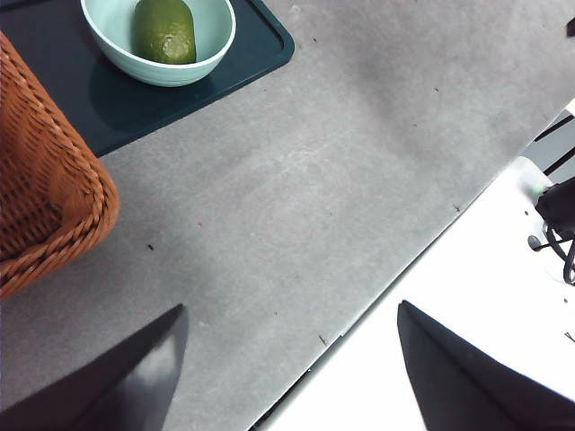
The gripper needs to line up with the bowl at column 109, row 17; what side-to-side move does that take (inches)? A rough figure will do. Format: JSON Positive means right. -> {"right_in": -6}
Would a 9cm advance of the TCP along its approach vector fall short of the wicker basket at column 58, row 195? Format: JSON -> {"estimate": true}
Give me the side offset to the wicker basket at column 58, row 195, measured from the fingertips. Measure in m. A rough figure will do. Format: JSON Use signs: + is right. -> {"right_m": -0.17}
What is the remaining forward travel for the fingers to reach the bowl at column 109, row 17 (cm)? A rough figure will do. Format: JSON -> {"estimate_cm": 29}
